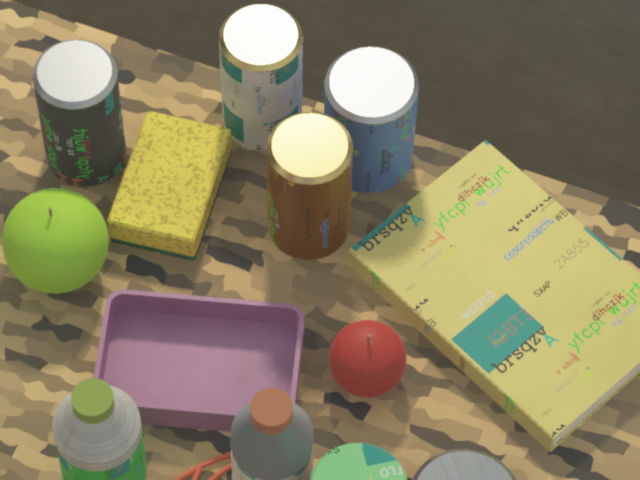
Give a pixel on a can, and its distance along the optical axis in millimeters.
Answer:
(259, 72), 1750 millimeters

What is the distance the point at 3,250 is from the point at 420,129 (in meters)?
0.851

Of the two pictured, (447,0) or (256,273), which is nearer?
(256,273)

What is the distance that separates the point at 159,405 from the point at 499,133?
0.858 meters

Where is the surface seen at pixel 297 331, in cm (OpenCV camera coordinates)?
(-1.8, 7.2, 176.2)

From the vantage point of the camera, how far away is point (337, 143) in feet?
5.614

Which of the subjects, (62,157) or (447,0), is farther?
(447,0)

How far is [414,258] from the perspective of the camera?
5.819ft

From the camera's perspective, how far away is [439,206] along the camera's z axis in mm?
1799

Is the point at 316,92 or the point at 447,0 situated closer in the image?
the point at 447,0

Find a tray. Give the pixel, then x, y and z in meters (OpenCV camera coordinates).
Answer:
(197, 355), at (-0.096, 0.090, 1.750)

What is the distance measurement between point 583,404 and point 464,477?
116mm

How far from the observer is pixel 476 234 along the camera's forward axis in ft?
5.859

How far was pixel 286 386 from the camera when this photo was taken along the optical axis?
5.700 ft

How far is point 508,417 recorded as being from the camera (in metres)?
1.729

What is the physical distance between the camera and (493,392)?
1.728 metres

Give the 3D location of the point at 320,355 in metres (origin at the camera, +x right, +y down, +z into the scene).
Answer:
(0.000, 0.091, 1.755)

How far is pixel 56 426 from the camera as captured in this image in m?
1.610

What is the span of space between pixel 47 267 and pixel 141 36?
2.883 feet
